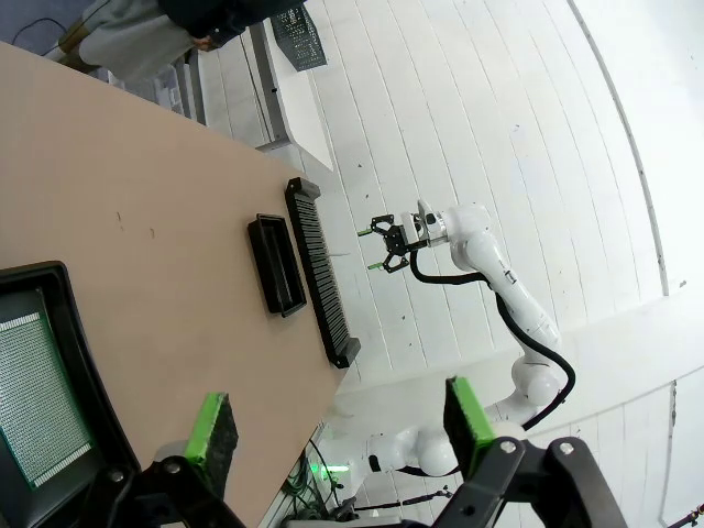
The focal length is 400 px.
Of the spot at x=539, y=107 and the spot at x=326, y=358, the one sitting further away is the spot at x=539, y=107.
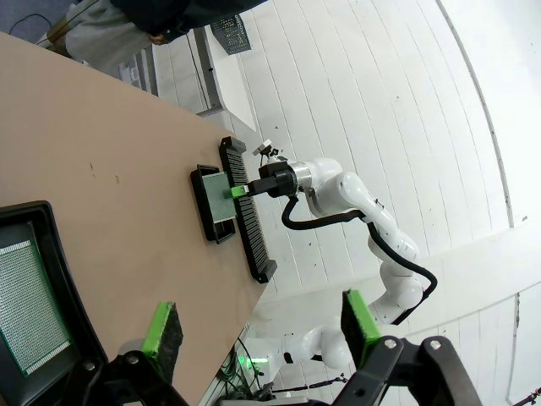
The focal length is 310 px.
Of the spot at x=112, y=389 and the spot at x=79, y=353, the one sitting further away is the spot at x=79, y=353.
